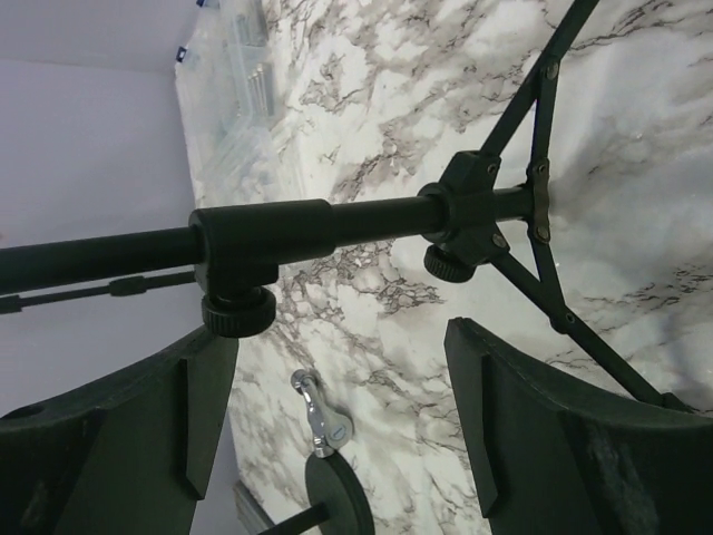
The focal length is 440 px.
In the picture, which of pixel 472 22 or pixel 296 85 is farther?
pixel 296 85

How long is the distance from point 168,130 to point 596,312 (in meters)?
0.731

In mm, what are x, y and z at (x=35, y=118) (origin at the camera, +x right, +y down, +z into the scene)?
(-476, -222, 635)

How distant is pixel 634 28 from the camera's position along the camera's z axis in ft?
0.529

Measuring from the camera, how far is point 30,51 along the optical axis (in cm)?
60.5

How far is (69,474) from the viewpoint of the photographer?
6.3cm

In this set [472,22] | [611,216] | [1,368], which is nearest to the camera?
[611,216]

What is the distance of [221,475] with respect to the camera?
31.67 inches

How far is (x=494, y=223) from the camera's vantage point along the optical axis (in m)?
0.165

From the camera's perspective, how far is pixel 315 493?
0.446 m

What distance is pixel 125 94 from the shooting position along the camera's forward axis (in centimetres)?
69.5

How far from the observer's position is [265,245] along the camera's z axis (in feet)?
0.393

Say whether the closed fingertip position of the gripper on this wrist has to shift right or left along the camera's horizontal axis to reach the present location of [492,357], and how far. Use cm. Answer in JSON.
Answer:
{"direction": "right", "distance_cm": 3.7}

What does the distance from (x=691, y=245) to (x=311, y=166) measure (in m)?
0.284

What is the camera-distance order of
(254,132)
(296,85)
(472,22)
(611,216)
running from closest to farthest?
1. (611,216)
2. (472,22)
3. (296,85)
4. (254,132)

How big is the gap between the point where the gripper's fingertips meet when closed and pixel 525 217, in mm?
93

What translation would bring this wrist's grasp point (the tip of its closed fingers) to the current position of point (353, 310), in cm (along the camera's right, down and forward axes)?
(0.1, 1.4, 21.0)

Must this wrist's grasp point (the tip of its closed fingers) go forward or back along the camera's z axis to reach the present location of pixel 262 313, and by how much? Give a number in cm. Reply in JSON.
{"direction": "back", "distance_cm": 2.2}

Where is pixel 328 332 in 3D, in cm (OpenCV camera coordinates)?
(-2.9, 5.8, 40.3)

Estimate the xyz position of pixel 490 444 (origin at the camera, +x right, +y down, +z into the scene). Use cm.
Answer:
(3.1, 4.1, 10.3)

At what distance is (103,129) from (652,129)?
2.454 feet

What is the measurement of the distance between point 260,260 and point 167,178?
0.694 meters

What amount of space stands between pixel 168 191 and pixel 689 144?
2.397 ft

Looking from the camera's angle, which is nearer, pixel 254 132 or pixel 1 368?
pixel 254 132

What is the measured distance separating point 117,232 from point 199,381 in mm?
680

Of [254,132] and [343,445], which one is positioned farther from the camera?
[254,132]

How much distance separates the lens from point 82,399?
80 mm
